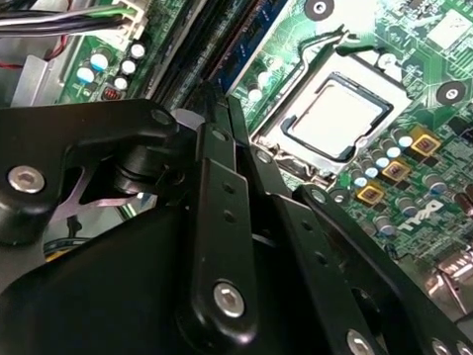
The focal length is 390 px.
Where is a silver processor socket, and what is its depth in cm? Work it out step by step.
Position in the image: (346, 98)
Opposite edges: (281, 161), (387, 54)
Span in pixels = √((387 − 281)² + (161 − 54)²) = 151 px
Physical span ≈ 6.8 cm
Distance from the camera = focal length × physical span ÷ span in pixels = 390 × 6.8 ÷ 151 = 17.6 cm
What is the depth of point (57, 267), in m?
0.066
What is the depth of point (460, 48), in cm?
16.4
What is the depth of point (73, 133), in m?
0.094
